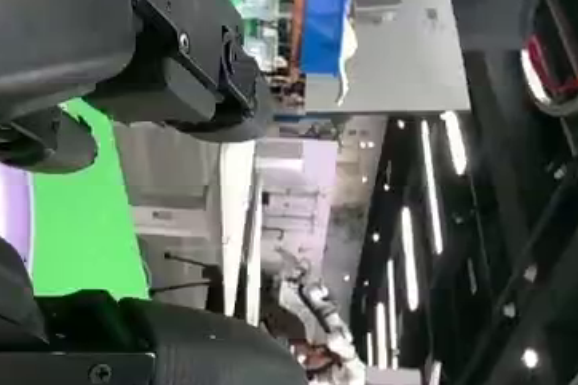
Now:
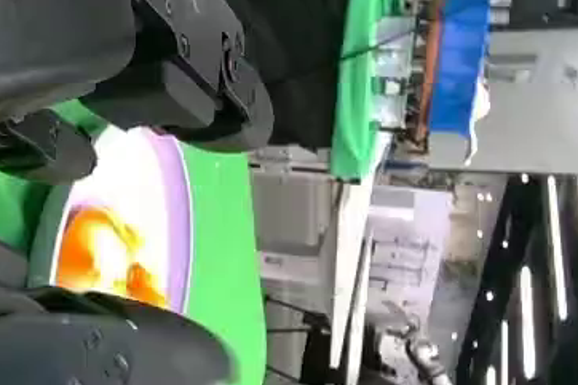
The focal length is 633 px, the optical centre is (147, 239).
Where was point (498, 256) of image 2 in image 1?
[381, 199]
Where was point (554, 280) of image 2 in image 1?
[430, 217]
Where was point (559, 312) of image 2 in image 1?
[436, 246]
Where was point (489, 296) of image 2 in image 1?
[375, 237]
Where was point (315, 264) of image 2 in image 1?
[203, 216]
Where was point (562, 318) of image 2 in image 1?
[439, 252]
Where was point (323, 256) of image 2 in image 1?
[209, 207]
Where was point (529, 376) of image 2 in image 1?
[413, 307]
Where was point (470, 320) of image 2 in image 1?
[360, 261]
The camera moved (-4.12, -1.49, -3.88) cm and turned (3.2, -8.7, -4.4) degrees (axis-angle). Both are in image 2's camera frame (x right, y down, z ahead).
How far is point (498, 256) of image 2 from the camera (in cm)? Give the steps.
Same point in image 1: (381, 199)
Lens distortion: small
Corrected for the turn = (381, 199) rotated by (-3.2, 8.7, 4.4) degrees = (498, 256)
Parallax in x = 498 - 498 = 0 px, too small to triangulate
Depth by eye ≈ 615.5 cm
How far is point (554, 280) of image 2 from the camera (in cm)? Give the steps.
Same point in image 1: (430, 217)
Lens distortion: too large to triangulate
Depth by eye ≈ 572.5 cm
